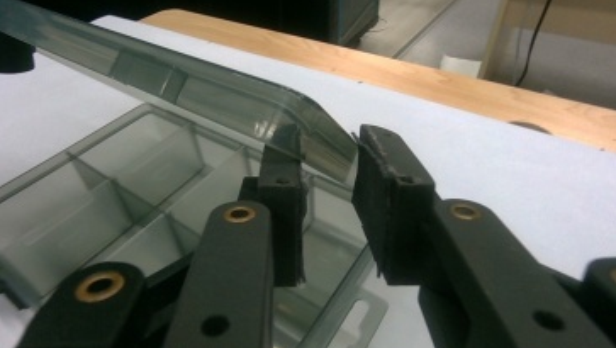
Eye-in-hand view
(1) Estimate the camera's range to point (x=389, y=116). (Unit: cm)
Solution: about 31.7 centimeters
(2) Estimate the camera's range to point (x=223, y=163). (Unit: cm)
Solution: about 21.6 centimeters
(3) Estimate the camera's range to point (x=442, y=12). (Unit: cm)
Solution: about 229.0 centimeters
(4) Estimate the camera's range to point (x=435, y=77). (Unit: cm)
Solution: about 40.3 centimeters
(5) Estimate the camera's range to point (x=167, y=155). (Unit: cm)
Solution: about 23.9 centimeters
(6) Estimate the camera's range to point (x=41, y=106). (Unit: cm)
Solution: about 34.9 centimeters
